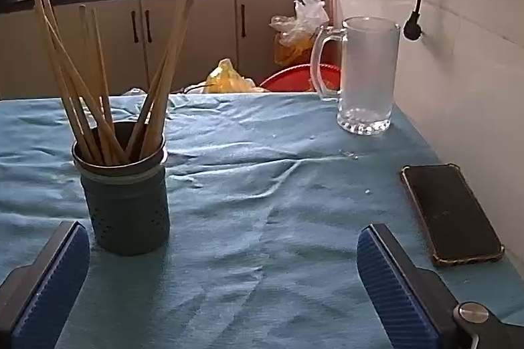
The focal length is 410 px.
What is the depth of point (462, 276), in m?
0.308
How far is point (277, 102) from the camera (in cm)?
66.1
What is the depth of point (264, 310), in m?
0.302
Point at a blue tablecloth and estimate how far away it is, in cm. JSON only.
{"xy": [230, 323], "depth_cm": 29.1}
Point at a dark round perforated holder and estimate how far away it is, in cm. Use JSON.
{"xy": [126, 202], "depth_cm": 33.3}
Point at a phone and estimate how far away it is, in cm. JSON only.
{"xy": [451, 214], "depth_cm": 37.5}
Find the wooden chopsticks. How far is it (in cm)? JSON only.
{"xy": [103, 82], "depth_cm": 37.9}
